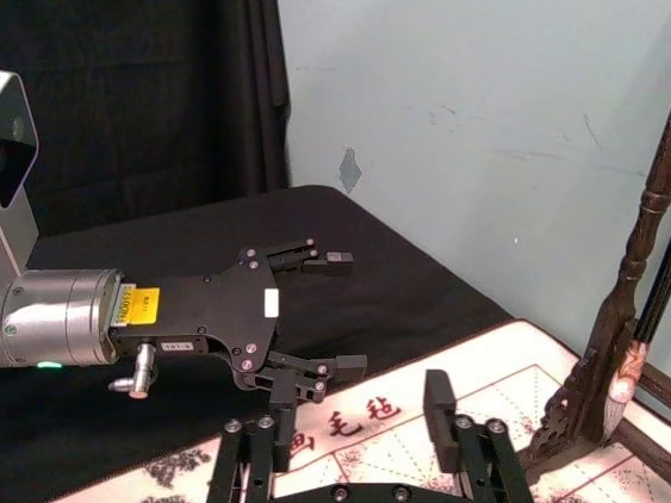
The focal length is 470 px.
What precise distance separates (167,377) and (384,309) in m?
0.22

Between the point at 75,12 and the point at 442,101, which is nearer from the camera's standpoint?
the point at 442,101

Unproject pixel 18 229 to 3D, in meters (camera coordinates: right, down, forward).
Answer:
(-0.150, -0.010, 0.221)

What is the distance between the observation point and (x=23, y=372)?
1.393 ft

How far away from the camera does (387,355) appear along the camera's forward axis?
1.427 ft

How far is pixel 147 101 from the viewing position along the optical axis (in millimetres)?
806

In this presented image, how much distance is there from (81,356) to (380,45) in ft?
1.60

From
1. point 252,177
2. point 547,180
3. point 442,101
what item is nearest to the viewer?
point 547,180

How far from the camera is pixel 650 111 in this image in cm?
32.3

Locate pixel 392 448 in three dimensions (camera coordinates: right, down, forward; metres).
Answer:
(0.042, 0.146, 0.349)

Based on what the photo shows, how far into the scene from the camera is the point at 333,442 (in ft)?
1.17

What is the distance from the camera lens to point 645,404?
37.8 centimetres

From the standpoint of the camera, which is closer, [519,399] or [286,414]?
[286,414]

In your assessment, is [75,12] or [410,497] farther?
[75,12]

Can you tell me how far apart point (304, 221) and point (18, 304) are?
1.481 ft

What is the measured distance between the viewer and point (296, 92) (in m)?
0.84

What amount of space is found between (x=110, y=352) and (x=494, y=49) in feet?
1.32

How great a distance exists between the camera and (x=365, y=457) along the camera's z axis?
344mm

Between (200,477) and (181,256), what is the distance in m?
0.33

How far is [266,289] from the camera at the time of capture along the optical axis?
29.3cm

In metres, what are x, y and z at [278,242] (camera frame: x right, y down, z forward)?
(-0.076, -0.012, 0.628)

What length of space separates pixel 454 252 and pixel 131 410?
0.38 metres

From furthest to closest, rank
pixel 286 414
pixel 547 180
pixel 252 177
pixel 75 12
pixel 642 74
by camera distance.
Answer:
pixel 252 177 → pixel 75 12 → pixel 547 180 → pixel 642 74 → pixel 286 414
